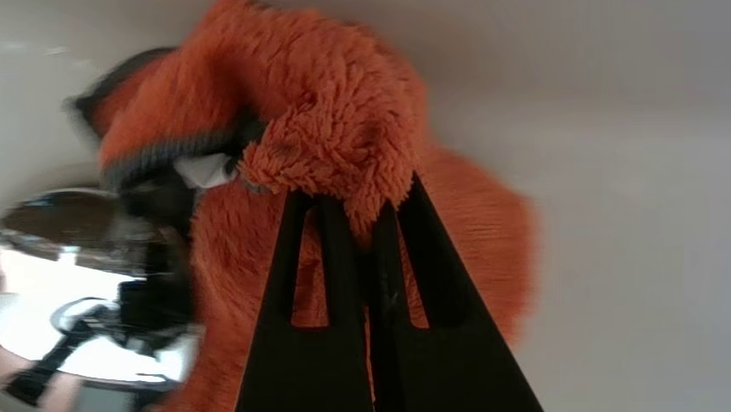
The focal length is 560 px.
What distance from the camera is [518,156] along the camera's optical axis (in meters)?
0.18

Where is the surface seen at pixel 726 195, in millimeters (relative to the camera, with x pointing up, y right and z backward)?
(3, 106, -179)

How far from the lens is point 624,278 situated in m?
0.18

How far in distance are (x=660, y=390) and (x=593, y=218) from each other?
0.181ft

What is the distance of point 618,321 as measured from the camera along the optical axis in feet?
0.59

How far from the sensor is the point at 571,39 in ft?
0.54

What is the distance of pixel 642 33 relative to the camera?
0.16 metres

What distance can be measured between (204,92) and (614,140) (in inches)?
4.83

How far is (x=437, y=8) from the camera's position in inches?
6.35

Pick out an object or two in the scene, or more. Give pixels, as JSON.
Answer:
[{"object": "orange-red towel", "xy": [307, 89]}, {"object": "chrome drain plug", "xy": [67, 313]}]

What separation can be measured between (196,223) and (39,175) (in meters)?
0.07

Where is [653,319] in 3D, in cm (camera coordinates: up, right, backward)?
(-3.4, 8.6, -18.1)

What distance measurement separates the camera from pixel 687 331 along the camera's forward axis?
181mm

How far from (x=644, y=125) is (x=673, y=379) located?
0.253 ft

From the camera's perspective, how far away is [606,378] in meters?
0.18
